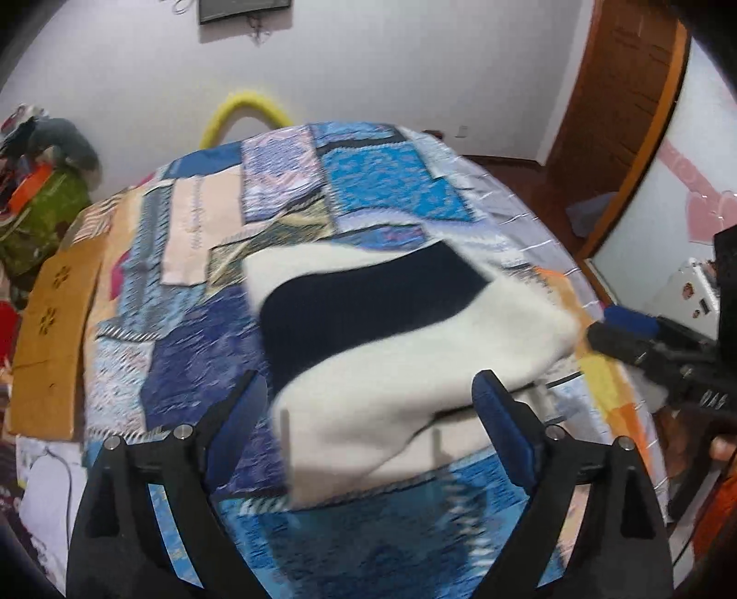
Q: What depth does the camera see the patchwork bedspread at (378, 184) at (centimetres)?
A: 51.7 centimetres
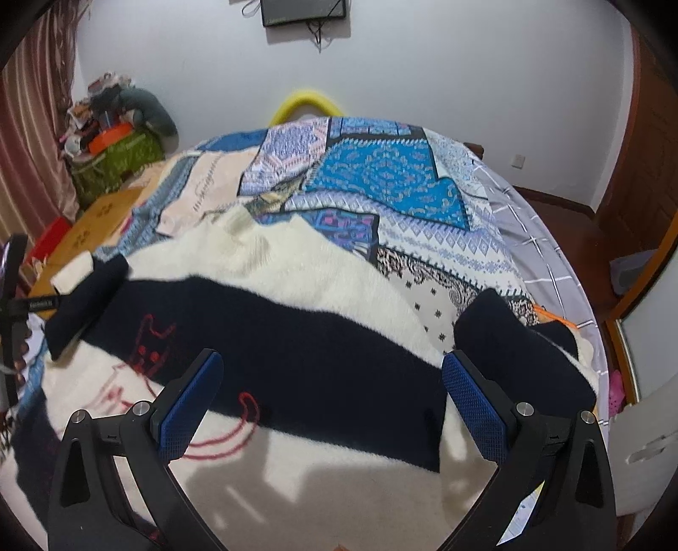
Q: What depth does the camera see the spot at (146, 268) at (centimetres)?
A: 24.7 centimetres
